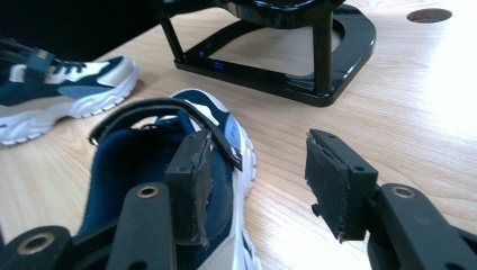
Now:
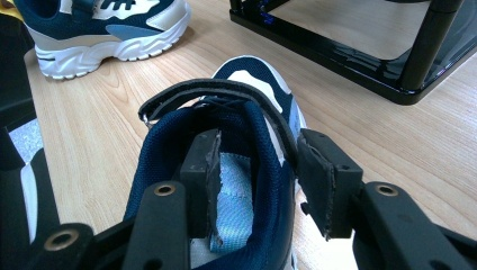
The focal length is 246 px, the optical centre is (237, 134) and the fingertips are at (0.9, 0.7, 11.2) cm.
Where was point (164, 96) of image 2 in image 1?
[110, 120]
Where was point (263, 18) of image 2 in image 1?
[204, 62]
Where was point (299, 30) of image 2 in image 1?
[234, 66]
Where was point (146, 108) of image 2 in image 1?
[94, 133]
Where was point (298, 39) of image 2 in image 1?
[235, 73]
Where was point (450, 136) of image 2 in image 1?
[360, 122]
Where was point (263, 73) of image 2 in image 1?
[202, 99]
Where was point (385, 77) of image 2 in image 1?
[305, 88]
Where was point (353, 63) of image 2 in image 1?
[279, 82]
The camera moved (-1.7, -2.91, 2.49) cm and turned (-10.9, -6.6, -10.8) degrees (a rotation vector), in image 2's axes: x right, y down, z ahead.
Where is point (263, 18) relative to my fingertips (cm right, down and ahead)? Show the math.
Same point in image 1: (204, 62)
Lens distortion: small, but there's too little parallax to triangulate reliably
Estimated depth ~ 31.8 cm
Right of the camera = (x - centre x) * depth / focal length = (263 - 237) * 31.8 / 246 = 3.4 cm
Down from the camera = (y - centre y) * depth / focal length = (18 - 134) * 31.8 / 246 = -15.0 cm
Offset = (right, down, depth) - fingertips = (3.4, -15.0, 31.8) - (0.9, 0.7, 11.2) = (2.5, -15.7, 20.6) cm
Between the fingers? no
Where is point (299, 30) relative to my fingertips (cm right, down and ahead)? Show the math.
Same point in image 1: (234, 66)
Lens distortion: small, but there's too little parallax to triangulate reliably
Estimated depth ~ 28.5 cm
Right of the camera = (x - centre x) * depth / focal length = (299 - 237) * 28.5 / 246 = 7.2 cm
Down from the camera = (y - centre y) * depth / focal length = (30 - 134) * 28.5 / 246 = -12.0 cm
Offset = (right, down, depth) - fingertips = (7.2, -12.0, 28.5) - (0.9, 0.7, 11.2) = (6.3, -12.7, 17.3) cm
Between the fingers? no
